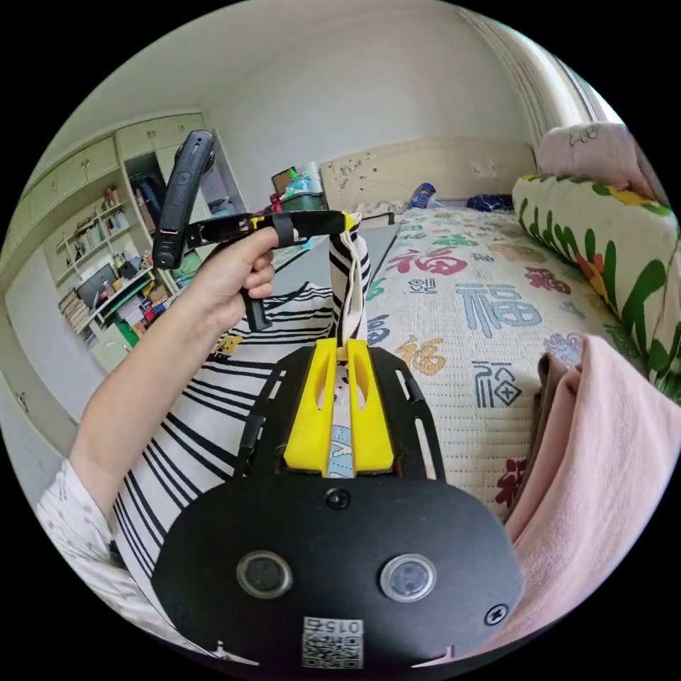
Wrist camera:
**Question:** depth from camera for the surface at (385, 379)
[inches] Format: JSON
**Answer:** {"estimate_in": 3.5}

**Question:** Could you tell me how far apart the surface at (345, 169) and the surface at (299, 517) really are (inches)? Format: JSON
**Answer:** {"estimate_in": 82.3}

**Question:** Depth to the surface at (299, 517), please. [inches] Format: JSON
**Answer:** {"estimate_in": 1.6}

